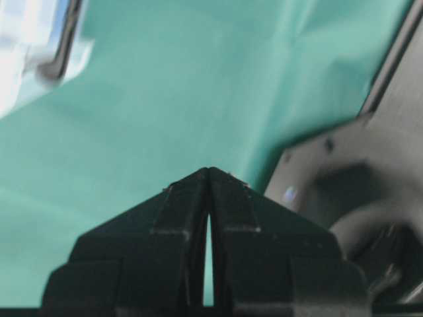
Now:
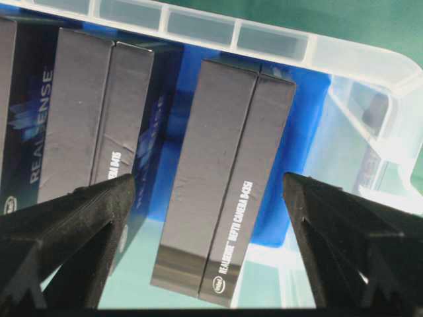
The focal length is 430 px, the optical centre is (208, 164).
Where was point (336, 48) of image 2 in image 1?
out of view
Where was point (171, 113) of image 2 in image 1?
out of view
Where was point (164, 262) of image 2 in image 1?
out of view
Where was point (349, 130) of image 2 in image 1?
out of view
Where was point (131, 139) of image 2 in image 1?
out of view
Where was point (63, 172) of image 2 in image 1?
out of view
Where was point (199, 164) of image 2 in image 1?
out of view
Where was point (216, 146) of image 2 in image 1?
out of view
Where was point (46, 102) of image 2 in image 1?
out of view
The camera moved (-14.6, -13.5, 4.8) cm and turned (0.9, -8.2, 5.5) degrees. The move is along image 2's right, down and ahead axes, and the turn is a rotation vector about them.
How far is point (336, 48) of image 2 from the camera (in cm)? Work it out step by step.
Same point in image 1: out of view, so can't triangulate
Estimated depth ≈ 16.4 cm
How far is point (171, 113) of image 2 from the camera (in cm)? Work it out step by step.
Same point in image 1: out of view, so can't triangulate
Estimated depth ≈ 32.9 cm
